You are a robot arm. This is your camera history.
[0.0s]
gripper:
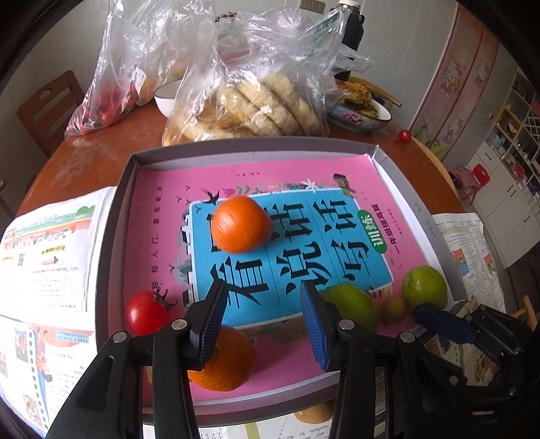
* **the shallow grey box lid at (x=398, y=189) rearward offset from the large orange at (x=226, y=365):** 5.0in.
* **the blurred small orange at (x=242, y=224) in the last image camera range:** 5.4in.
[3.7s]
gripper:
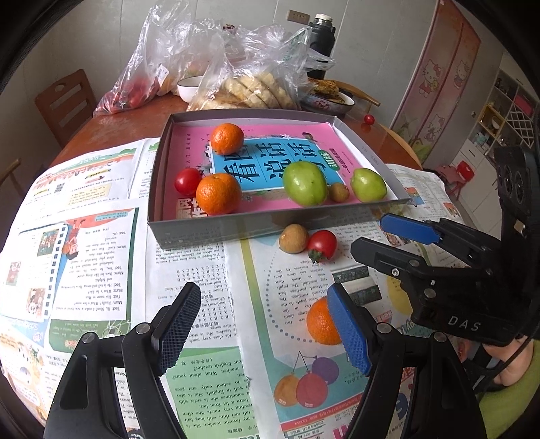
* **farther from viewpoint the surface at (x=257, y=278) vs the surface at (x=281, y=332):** The surface at (x=257, y=278).
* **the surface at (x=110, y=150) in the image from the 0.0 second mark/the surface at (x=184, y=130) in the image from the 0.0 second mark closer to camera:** The surface at (x=184, y=130) in the image from the 0.0 second mark.
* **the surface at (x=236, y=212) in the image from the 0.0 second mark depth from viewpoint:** 5.4in.
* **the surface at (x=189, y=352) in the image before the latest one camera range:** 2.7in.
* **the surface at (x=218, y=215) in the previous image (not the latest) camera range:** 5.5in.
